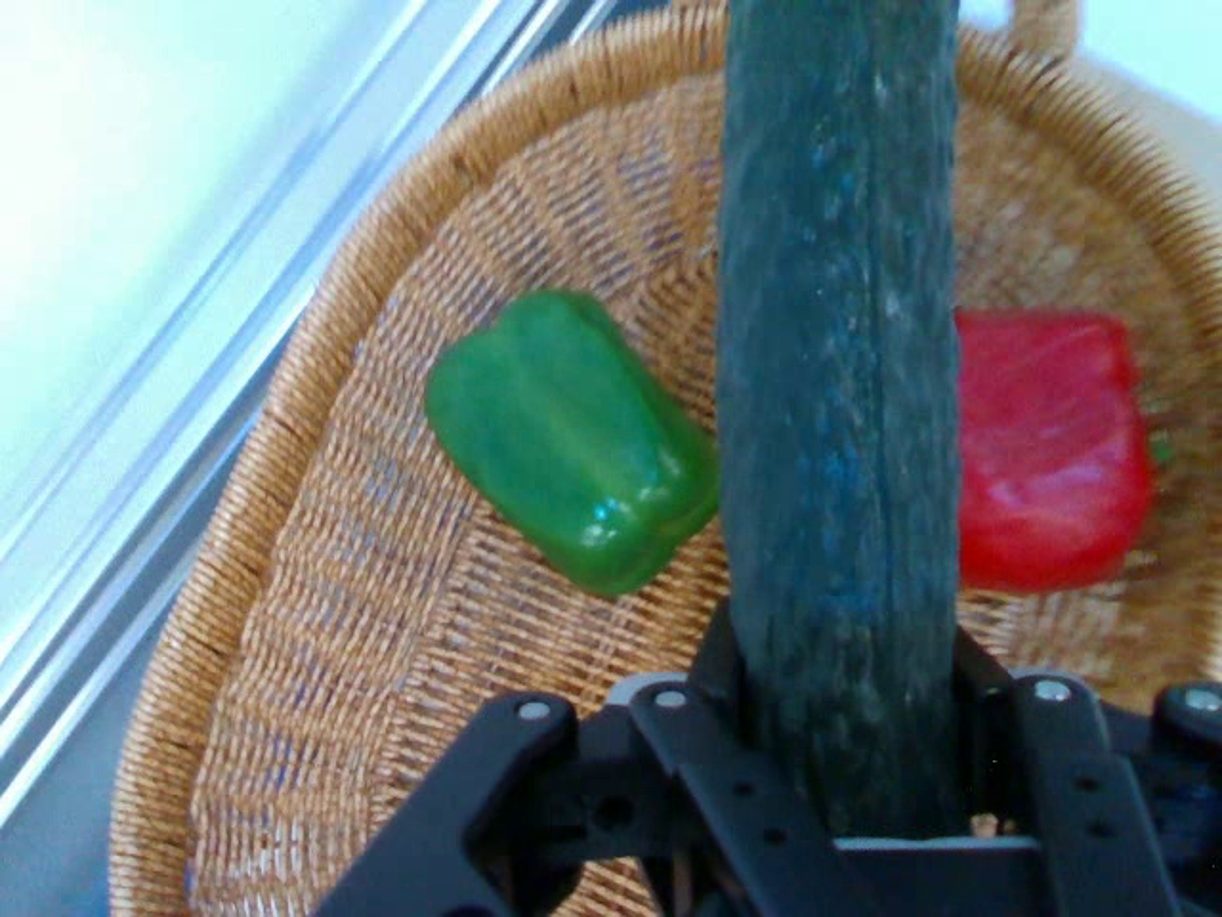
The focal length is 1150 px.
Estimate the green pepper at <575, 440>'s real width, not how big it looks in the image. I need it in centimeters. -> 5.9 cm
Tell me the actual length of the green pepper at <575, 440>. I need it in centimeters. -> 8.6 cm
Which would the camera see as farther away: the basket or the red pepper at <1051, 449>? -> The basket
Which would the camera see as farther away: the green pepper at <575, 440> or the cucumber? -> The green pepper
